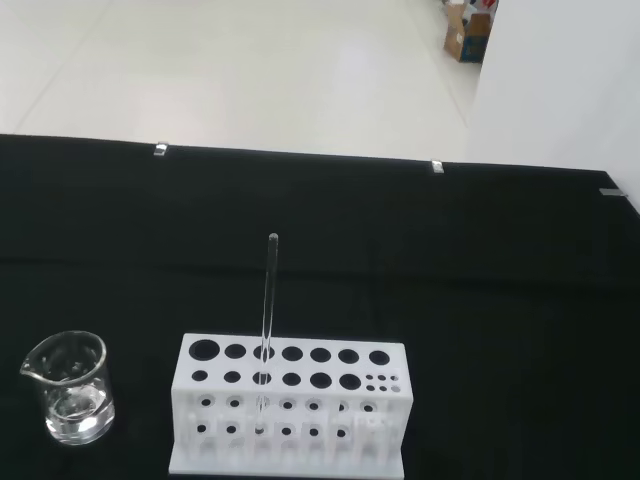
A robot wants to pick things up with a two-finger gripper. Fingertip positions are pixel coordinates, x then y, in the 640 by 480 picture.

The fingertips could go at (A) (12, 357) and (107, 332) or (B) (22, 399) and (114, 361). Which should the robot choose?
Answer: B

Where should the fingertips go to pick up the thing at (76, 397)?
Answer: [[16, 390], [116, 362]]

